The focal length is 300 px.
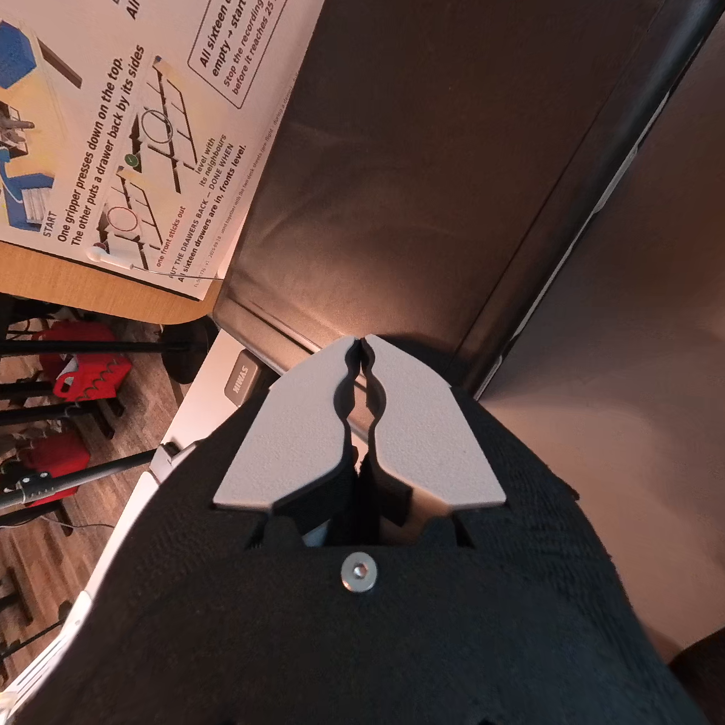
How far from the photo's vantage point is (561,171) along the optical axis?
0.363ft

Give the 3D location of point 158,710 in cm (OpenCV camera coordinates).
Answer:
(-2.5, 4.2, 3.7)

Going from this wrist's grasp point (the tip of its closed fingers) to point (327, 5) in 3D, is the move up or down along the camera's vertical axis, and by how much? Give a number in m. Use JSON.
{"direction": "up", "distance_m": 0.165}

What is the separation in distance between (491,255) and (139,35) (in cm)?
21.9

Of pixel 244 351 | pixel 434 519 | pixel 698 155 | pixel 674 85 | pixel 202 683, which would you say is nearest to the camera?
pixel 202 683

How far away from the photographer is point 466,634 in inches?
1.68

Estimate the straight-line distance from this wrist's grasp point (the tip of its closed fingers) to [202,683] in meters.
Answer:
0.118

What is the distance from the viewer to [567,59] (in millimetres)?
107

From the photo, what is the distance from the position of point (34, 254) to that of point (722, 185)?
0.505 meters

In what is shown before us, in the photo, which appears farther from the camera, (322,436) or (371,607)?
(322,436)

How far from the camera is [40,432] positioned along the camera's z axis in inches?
78.11

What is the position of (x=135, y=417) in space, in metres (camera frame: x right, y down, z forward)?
(-1.399, 0.341, 1.873)

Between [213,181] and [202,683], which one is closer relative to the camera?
[202,683]

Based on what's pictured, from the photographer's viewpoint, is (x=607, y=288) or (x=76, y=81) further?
(x=607, y=288)

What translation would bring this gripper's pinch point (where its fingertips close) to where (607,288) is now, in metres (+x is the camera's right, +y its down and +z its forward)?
(0.224, -0.058, 0.133)

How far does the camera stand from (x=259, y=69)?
197mm

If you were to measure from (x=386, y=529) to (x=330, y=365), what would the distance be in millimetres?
235

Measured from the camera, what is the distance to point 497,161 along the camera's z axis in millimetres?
119

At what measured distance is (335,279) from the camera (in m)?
0.152

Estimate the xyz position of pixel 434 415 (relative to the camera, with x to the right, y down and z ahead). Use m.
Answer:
(0.020, 0.015, 0.085)

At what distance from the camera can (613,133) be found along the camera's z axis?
0.104m

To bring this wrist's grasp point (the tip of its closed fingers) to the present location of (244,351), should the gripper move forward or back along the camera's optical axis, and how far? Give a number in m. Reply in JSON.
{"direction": "forward", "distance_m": 0.253}

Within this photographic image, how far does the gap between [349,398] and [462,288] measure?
0.067 metres

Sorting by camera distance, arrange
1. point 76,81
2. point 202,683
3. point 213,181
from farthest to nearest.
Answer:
1. point 213,181
2. point 76,81
3. point 202,683

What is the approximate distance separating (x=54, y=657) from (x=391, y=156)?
1.020 meters

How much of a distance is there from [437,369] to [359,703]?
0.109 m

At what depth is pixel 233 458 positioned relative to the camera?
0.073 metres
